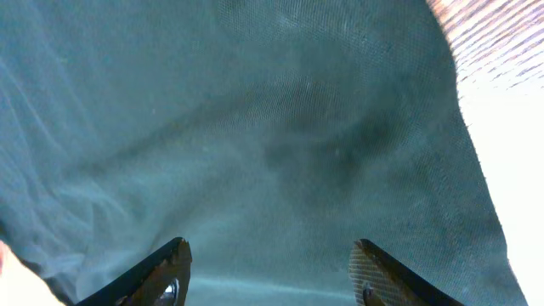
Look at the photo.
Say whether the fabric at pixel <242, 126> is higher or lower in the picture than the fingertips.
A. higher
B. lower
A. higher
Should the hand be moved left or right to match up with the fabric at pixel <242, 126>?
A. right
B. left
B. left
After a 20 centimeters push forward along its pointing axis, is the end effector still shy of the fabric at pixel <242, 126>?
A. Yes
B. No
B. No
